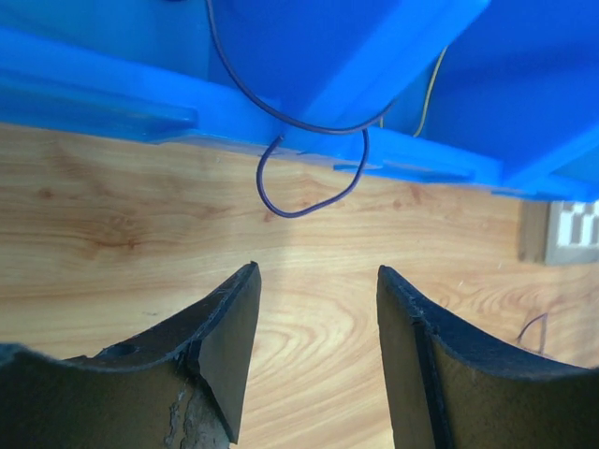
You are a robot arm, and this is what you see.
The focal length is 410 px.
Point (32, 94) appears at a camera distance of 9.4 centimeters.
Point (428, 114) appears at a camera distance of 26.0 centimeters.
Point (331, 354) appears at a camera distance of 22.9 centimeters.
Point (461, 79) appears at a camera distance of 24.3 centimeters.
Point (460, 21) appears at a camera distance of 9.9 centimeters.
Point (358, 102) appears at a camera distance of 11.9 centimeters.
